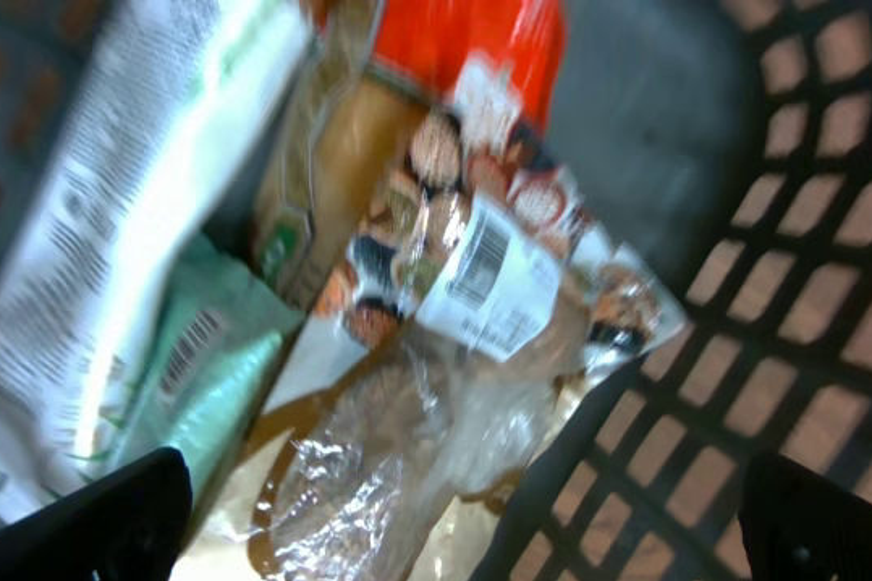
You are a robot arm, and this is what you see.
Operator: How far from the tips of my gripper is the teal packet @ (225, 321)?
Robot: 0.098 m in a straight line.
